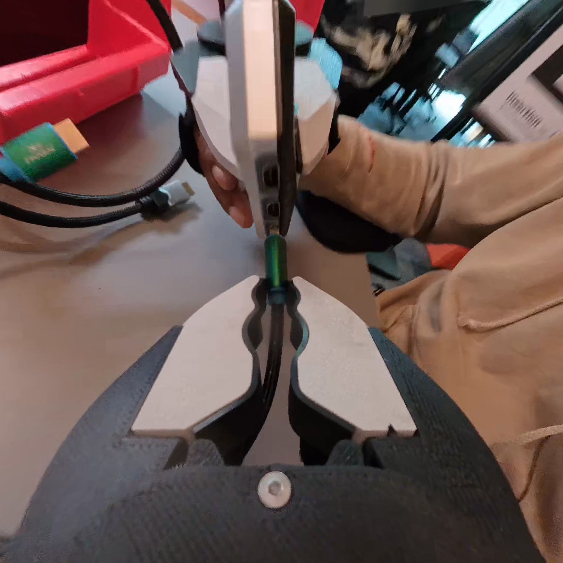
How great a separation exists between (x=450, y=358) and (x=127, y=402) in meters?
0.292

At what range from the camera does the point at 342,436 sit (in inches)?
2.47

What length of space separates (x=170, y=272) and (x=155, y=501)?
0.200m

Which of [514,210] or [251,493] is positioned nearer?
[251,493]

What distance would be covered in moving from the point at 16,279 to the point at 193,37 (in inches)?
18.30

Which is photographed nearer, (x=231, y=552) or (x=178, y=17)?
(x=231, y=552)

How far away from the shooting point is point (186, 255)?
0.798 ft

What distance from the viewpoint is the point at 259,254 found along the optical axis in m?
0.288

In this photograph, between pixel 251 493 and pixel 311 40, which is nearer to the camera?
pixel 251 493

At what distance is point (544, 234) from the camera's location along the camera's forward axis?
0.292 meters

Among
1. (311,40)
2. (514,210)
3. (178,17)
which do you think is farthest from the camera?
(178,17)

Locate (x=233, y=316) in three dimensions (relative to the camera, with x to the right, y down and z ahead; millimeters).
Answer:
(-17, 13, 97)

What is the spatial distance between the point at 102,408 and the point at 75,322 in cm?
14.2

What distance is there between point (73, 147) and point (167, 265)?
0.100 m

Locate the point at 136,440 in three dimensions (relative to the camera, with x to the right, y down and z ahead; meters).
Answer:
(-0.032, 0.035, 0.058)

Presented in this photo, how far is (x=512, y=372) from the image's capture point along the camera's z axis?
0.263 m

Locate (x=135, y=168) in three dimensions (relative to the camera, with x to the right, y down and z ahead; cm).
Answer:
(-13.6, -10.3, 26.5)

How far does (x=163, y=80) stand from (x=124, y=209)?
9.15 inches

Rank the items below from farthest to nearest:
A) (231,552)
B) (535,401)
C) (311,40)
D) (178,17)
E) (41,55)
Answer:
1. (178,17)
2. (41,55)
3. (535,401)
4. (311,40)
5. (231,552)

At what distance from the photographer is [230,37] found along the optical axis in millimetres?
86

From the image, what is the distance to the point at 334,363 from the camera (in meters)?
0.080

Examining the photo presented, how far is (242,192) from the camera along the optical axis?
6.84 inches

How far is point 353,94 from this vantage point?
34.77 inches
